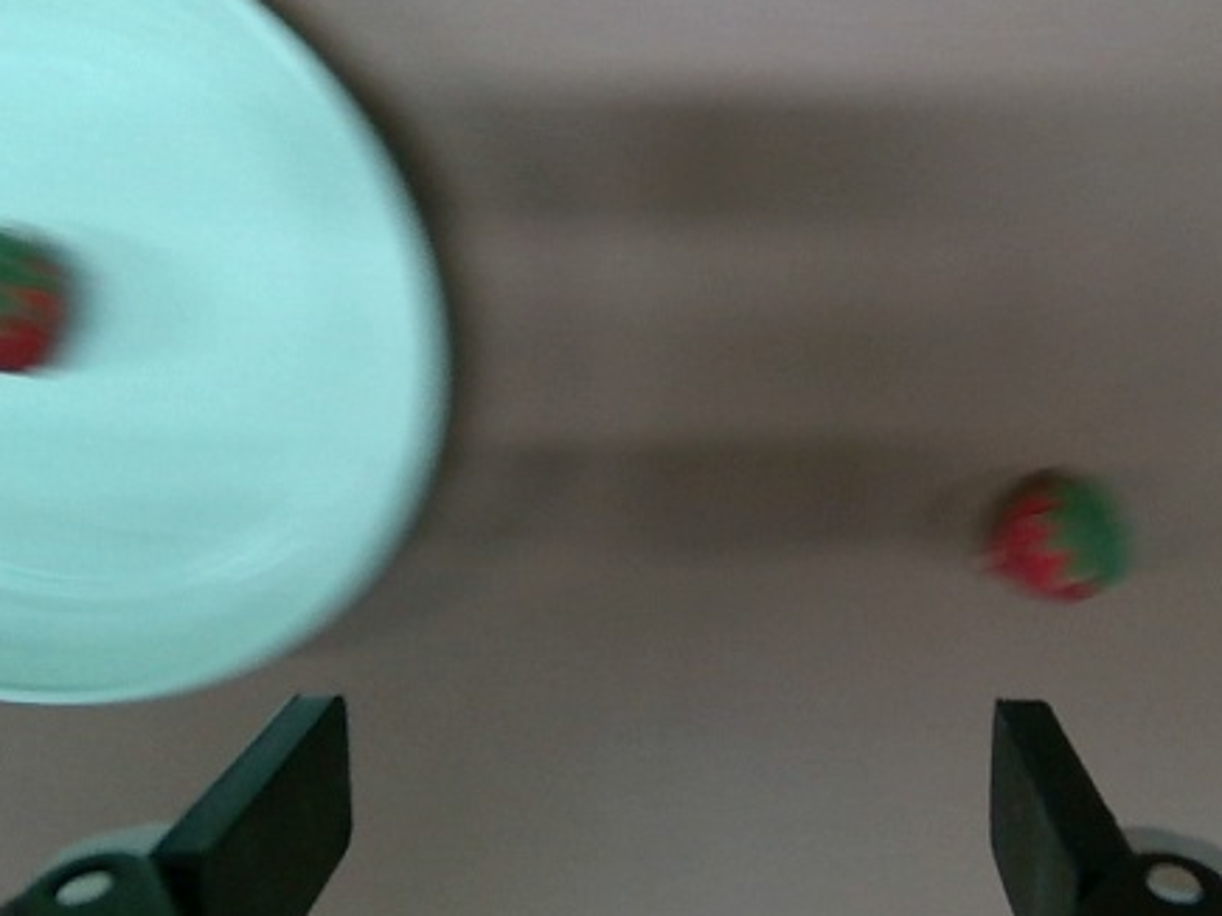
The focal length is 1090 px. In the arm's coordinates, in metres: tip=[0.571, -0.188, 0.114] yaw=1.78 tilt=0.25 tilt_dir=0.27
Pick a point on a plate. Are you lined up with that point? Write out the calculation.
Plate: at (130, 521)
Going straight down, the gripper lands at: (693, 399)
Offset right in the image ≈ -0.146 m
Offset up in the image ≈ -0.029 m
Image right, in the arm's axes = (cos(yaw), sin(yaw)) = (cos(1.78), sin(1.78)) = (-0.208, 0.978)
Image up, in the arm's axes = (-sin(yaw), cos(yaw)) = (-0.978, -0.208)
Move = offset right × image right + offset up × image up = -0.146 × (-0.208, 0.978) + (-0.029) × (-0.978, -0.208) = (0.059, -0.137) m
New position = tip + move = (0.571, -0.188) + (0.059, -0.137) = (0.630, -0.325) m
Length of the move = √(0.059² + (-0.137)²) = 0.149 m
Lined up (within 0.02 m)? 0.149 ≥ 0.02, so no
